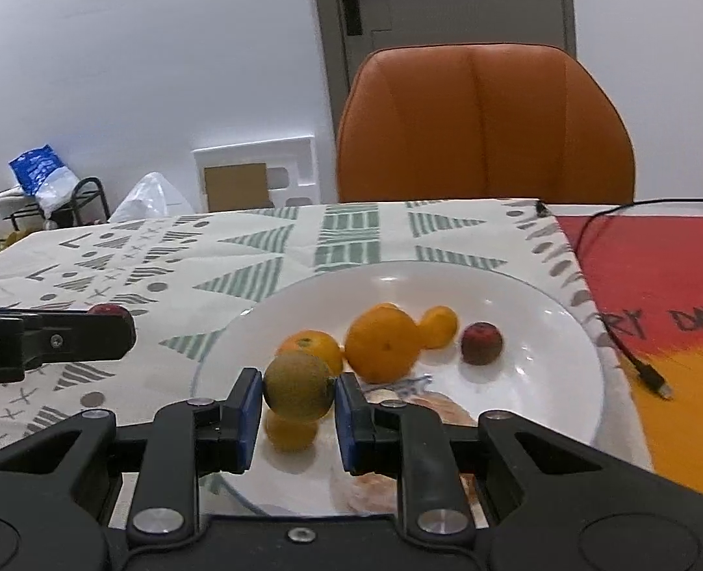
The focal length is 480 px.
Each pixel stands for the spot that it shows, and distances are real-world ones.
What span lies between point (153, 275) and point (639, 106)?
1.270 metres

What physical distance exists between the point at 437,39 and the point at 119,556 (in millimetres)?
1693

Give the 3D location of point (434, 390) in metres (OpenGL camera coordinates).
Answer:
(0.047, -0.058, -0.266)

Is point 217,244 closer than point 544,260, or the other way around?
point 544,260

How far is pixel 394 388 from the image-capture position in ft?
0.886

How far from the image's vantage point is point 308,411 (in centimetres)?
13.0

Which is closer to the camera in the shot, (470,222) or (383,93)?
(470,222)

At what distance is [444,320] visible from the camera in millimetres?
288

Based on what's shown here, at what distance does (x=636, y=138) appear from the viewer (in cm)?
114.2

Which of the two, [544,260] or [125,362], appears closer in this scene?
[125,362]

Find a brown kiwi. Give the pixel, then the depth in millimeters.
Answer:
(298, 386), 130 millimeters

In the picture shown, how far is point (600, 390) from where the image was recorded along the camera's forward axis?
20.2 centimetres

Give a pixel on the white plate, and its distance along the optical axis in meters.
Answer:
[548,356], 0.248 meters

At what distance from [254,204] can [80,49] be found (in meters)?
0.975

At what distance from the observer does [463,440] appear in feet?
0.292

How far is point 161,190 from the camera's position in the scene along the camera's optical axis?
163.8 centimetres

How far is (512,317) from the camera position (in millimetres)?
280

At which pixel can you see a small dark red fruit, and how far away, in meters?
(481,343), 0.271 meters

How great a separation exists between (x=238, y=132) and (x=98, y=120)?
618 millimetres

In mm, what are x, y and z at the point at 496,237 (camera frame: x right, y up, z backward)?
(132, 42, -426)
